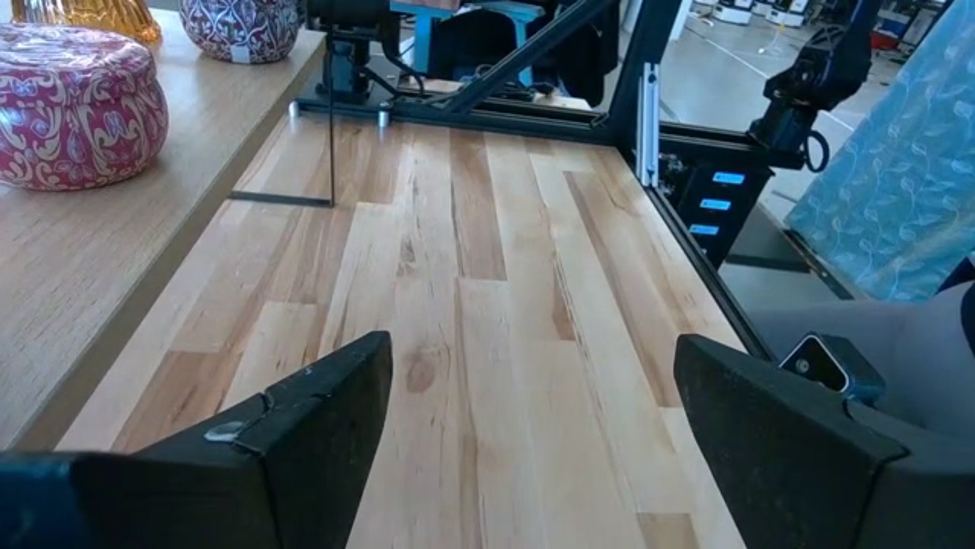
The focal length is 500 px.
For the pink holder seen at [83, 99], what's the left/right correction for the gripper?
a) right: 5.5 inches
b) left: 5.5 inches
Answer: b
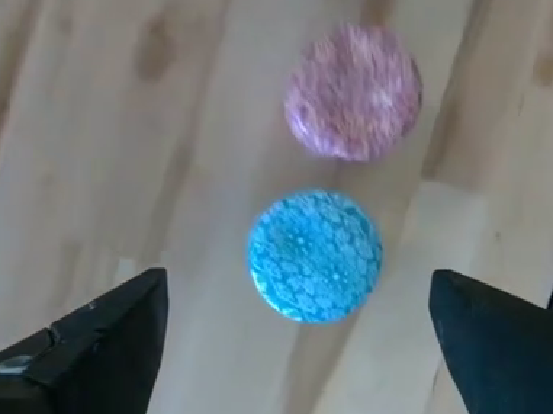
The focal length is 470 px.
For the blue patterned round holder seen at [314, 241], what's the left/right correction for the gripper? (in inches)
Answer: Right: 0.6 inches.
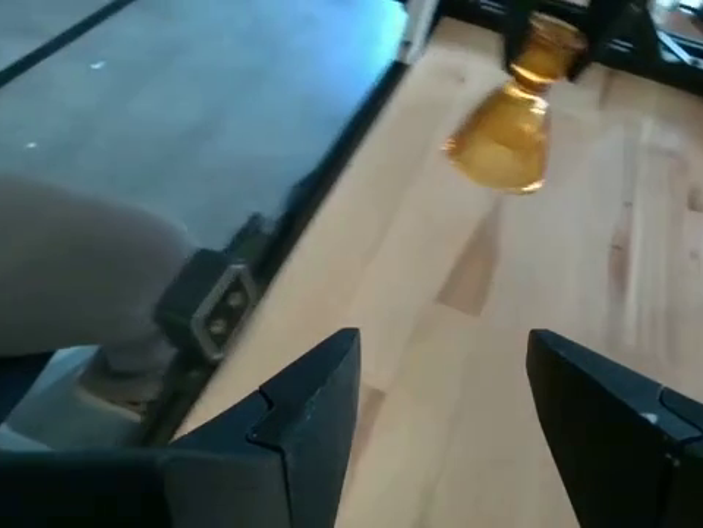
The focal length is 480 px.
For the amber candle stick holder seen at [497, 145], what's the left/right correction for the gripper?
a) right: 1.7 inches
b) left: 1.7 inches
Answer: a
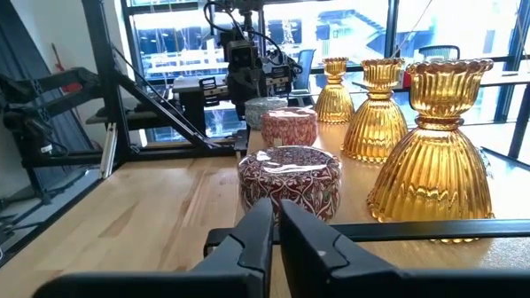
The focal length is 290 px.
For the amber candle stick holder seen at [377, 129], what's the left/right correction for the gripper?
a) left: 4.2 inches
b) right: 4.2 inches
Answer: b
